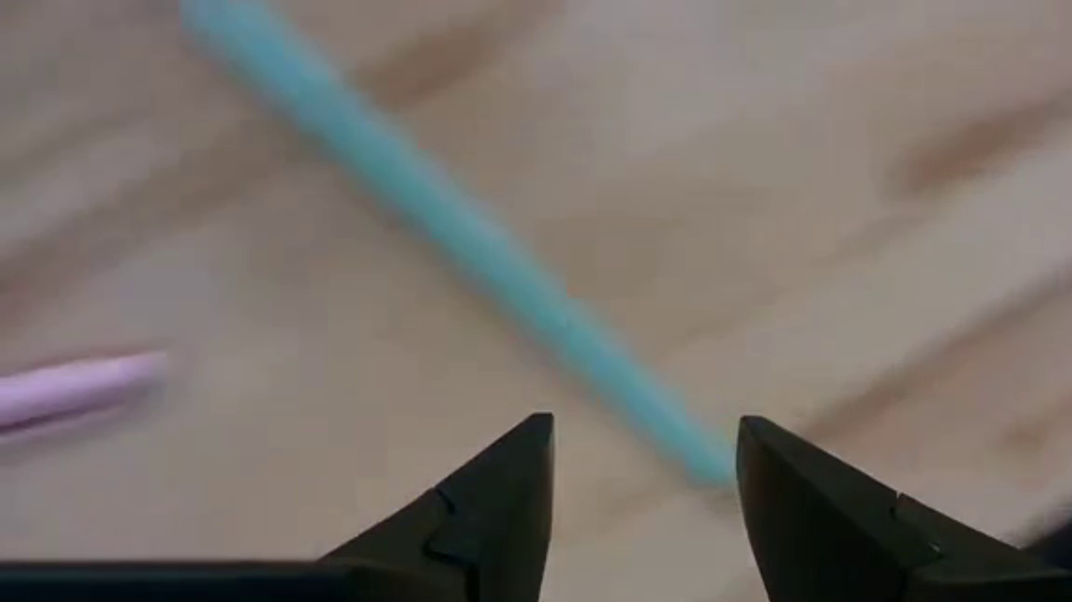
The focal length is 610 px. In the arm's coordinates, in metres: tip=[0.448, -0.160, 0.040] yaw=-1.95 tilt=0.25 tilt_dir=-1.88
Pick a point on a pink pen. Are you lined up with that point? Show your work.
Pink pen: pixel (75, 394)
Where the gripper would land: (593, 356)
Offset right in the image ~ -0.113 m
Offset up in the image ~ 0.002 m
Image right, in the arm's axes = (cos(yaw), sin(yaw)) = (cos(-1.95), sin(-1.95)) = (-0.370, -0.929)
Image up, in the arm's axes = (-sin(yaw), cos(yaw)) = (0.929, -0.370)
Move = offset right * image right + offset up * image up = -0.113 * (-0.370, -0.929) + 0.002 * (0.929, -0.370) = (0.044, 0.104) m
New position = tip + move = (0.448, -0.160) + (0.044, 0.104) = (0.492, -0.056) m
Length of the move = sqrt(0.044**2 + 0.104**2) = 0.113 m
Lined up (within 0.02 m)? 0.113 >= 0.02, so no
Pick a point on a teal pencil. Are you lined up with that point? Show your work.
Teal pencil: pixel (468, 245)
Where the gripper would land: (593, 356)
Offset right in the image ~ -0.029 m
Offset up in the image ~ 0.029 m
Image right, in the arm's axes = (cos(yaw), sin(yaw)) = (cos(-1.95), sin(-1.95)) = (-0.370, -0.929)
Image up, in the arm's axes = (-sin(yaw), cos(yaw)) = (0.929, -0.370)
Move = offset right * image right + offset up * image up = -0.029 * (-0.370, -0.929) + 0.029 * (0.929, -0.370) = (0.038, 0.016) m
New position = tip + move = (0.448, -0.160) + (0.038, 0.016) = (0.486, -0.144) m
Length of the move = sqrt(0.038**2 + 0.016**2) = 0.041 m
Lined up (within 0.02 m)? 0.041 >= 0.02, so no
